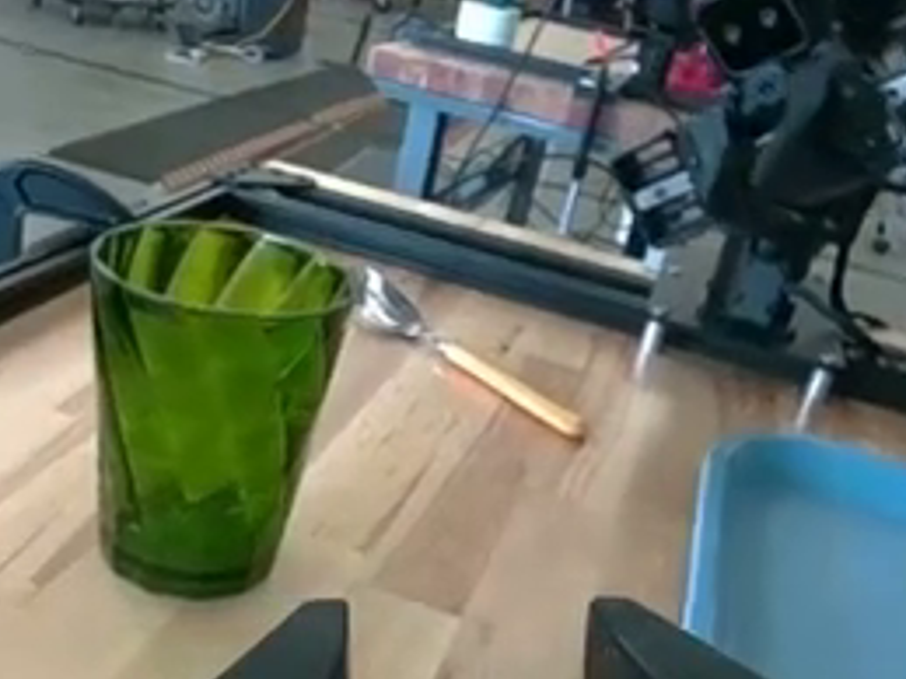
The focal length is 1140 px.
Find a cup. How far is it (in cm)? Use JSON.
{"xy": [173, 306], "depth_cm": 34.8}
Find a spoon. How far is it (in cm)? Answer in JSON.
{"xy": [390, 313], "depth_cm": 68.5}
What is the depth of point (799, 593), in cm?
48.3
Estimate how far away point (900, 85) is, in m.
0.51
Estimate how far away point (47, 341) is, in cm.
56.8
